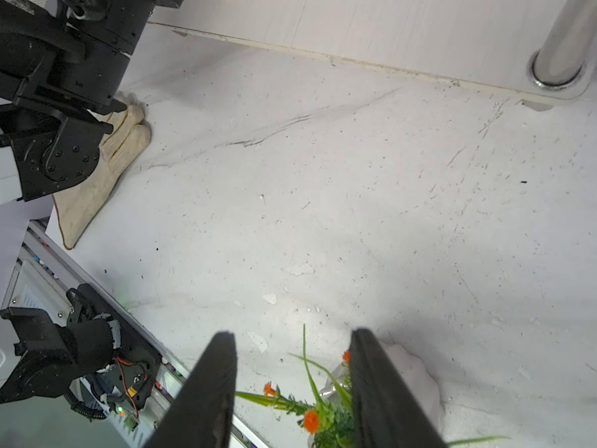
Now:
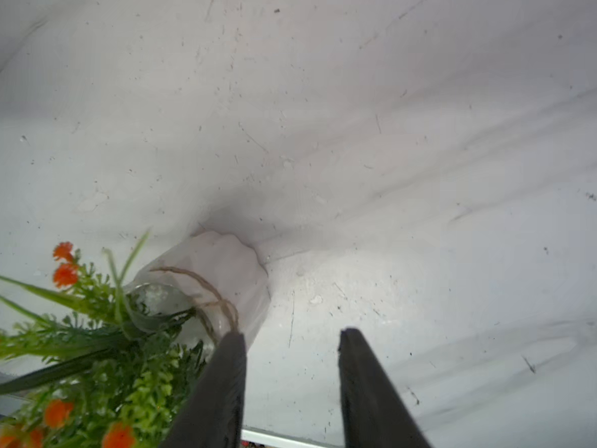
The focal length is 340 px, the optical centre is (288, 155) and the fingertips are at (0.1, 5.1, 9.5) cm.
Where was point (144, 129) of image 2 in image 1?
[363, 230]
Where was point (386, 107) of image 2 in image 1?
out of view
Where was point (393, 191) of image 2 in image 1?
out of view
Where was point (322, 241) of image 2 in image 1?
[515, 414]
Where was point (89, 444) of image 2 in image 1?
out of view
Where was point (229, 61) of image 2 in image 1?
[461, 207]
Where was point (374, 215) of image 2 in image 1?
[587, 420]
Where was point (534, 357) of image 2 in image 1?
out of view
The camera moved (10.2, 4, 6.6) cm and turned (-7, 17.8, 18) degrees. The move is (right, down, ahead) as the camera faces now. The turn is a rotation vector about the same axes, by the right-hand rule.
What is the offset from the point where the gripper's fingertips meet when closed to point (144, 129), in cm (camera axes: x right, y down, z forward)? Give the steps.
In image 1: (363, 230)
Lens distortion: small
Without the rotation = (363, 230) rotated by (7, -17.8, -18) degrees = (270, 177)
Disparity in x = 270 - 144 = 126 px
Pixels from centre = 270 - 288 = -18 px
Depth = (focal length · move right - pixels from centre · move ahead) / disparity = (340 · 10.2 - (-18) · 6.6) / 126 = (3468 - (-118.8)) / 126 = 3586.8 / 126 = 28.5 cm
Right of the camera = (x - centre x) · depth / focal length = (144 - 288) · 28.5 / 340 = -12.1 cm
Down from the camera = (y - centre y) · depth / focal length = (129 - 155) · 28.5 / 340 = -2.2 cm
Offset = (right, down, depth) - fingertips = (-12.1, -2.2, 28.5) - (0.1, 5.1, 9.5) = (-12.2, -7.3, 19.0) cm
Is that point where the fingertips would close? no
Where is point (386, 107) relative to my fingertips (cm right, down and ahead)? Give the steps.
In image 1: out of view, so can't triangulate
Estimated depth ≈ 24.8 cm
Right of the camera ≈ 7.1 cm
Down from the camera ≈ -3.2 cm
Offset = (right, down, depth) - fingertips = (7.1, -3.2, 24.8) - (0.1, 5.1, 9.5) = (7.0, -8.3, 15.3) cm
Is that point where the fingertips would close? no
